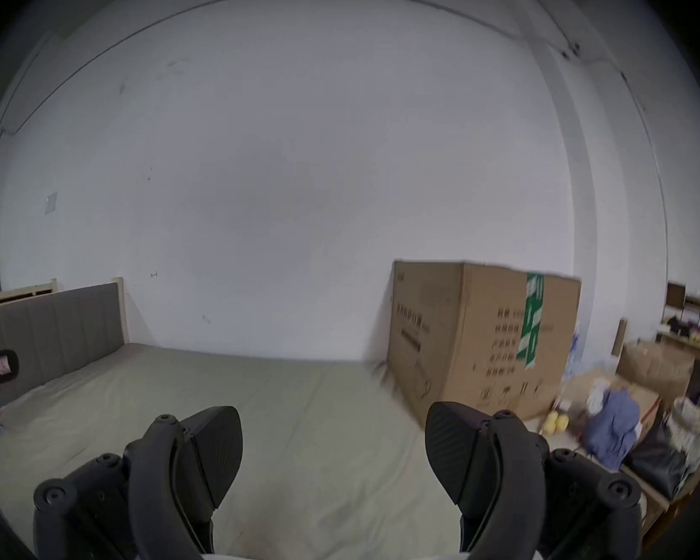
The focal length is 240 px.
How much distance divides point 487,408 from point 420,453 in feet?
0.817

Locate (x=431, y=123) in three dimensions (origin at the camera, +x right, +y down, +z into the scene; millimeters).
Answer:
(450, -852, 1093)

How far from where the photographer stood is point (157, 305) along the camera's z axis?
102.5 cm

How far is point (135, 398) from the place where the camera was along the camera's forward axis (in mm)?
534

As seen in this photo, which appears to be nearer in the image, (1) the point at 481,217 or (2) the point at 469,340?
(2) the point at 469,340

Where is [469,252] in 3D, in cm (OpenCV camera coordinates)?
(63.0, -15.4, 117.6)

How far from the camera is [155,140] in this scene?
0.944 meters

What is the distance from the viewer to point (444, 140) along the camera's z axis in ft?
3.632

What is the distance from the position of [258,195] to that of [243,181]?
0.366 ft

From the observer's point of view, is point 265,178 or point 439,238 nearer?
point 265,178

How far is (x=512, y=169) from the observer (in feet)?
3.788

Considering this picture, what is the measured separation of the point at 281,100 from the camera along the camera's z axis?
39.93 inches

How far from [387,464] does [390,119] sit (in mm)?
1427

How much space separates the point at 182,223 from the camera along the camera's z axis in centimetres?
101.7

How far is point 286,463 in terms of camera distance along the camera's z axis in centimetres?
44.9

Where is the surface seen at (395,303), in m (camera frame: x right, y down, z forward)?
(0.211, 0.109, 1.095)

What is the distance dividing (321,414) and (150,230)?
125.8 centimetres

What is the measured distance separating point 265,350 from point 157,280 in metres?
0.709

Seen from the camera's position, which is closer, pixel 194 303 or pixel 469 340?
pixel 469 340

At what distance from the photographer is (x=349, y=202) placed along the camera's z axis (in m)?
1.098

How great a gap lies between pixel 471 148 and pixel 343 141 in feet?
2.350
